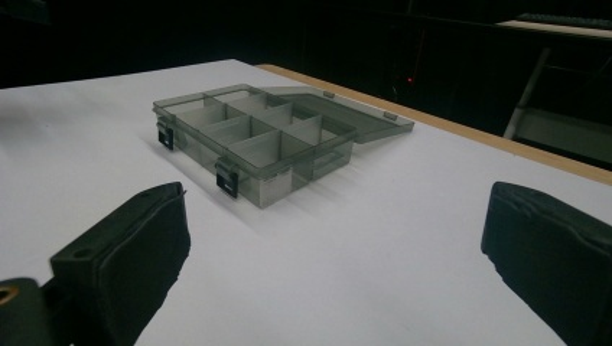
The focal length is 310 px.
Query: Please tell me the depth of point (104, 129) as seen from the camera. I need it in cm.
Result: 38.3 centimetres.
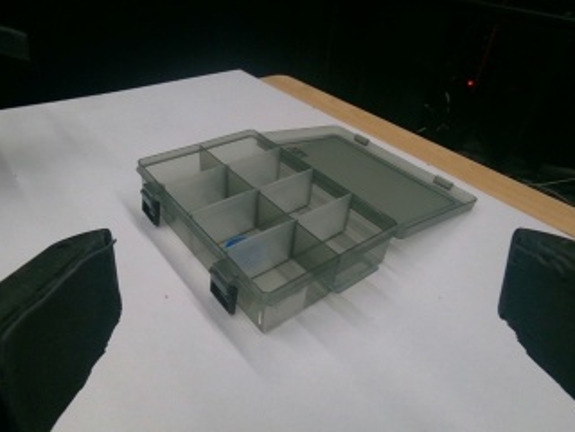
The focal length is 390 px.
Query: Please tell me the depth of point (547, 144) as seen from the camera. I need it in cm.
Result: 151.5 centimetres.
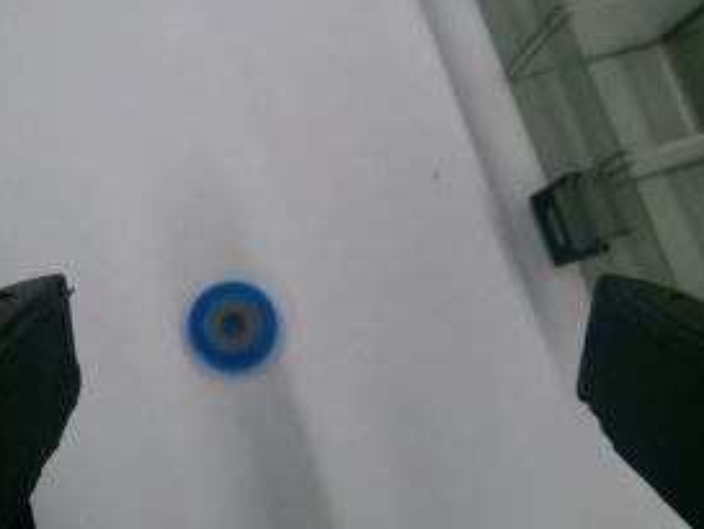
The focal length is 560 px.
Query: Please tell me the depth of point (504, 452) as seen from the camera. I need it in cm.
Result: 19.4 centimetres.
